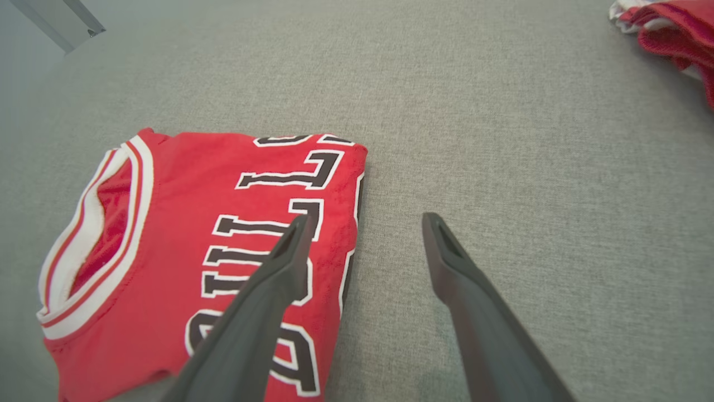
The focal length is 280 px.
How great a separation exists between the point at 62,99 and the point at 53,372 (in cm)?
34.4

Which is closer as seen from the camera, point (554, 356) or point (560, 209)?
point (554, 356)

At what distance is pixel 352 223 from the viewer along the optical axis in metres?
0.155

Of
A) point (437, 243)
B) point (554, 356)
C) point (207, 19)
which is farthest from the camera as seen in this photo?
point (207, 19)

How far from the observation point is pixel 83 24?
825 millimetres

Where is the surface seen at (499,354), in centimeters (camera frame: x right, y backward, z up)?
(3.3, -6.1, -3.5)

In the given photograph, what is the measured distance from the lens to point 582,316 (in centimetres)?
13.3

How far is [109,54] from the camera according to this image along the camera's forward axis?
37.5 centimetres

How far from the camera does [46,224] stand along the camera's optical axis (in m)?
0.242

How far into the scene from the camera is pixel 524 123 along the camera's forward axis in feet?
0.604

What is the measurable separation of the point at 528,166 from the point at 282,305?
0.546ft

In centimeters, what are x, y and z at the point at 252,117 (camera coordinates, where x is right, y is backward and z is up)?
(-8.9, -23.7, 7.1)

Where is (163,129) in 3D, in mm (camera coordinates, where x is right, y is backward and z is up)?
(-180, -255, 67)

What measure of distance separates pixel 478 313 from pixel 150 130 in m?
0.284

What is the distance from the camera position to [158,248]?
16.6 cm

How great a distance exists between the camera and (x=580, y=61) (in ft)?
0.664

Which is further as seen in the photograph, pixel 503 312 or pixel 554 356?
pixel 554 356

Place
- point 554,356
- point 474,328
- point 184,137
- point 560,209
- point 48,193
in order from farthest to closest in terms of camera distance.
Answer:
1. point 48,193
2. point 184,137
3. point 560,209
4. point 554,356
5. point 474,328

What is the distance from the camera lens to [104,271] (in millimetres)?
171

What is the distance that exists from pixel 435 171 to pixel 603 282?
10.7 cm

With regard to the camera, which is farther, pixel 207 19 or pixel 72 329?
pixel 207 19

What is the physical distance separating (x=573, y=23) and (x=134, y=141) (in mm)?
386

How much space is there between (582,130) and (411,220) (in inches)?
5.03
